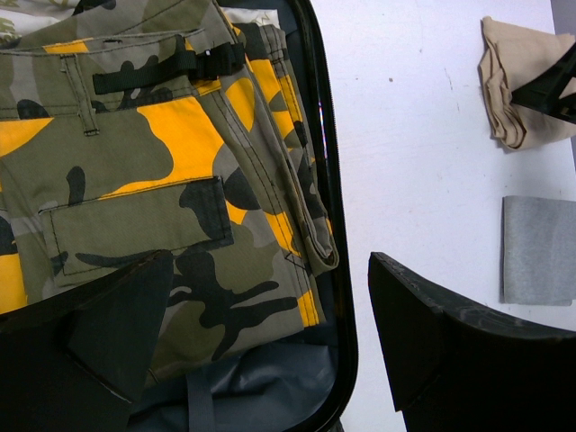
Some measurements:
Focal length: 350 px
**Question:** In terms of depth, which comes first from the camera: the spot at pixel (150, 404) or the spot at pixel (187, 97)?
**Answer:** the spot at pixel (187, 97)

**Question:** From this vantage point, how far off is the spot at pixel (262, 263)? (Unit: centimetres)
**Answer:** 30 cm

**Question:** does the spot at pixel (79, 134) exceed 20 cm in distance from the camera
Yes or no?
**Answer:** yes

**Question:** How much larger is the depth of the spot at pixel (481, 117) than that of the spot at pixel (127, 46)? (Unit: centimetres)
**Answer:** 29 cm

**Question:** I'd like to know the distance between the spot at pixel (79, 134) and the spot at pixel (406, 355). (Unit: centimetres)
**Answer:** 25 cm

